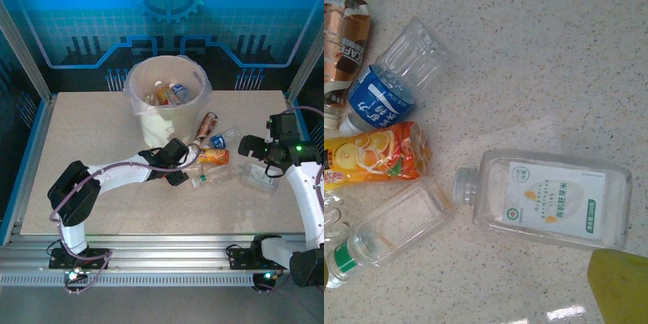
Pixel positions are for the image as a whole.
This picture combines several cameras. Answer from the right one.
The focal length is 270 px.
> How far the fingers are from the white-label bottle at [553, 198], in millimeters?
It measures 178 mm.
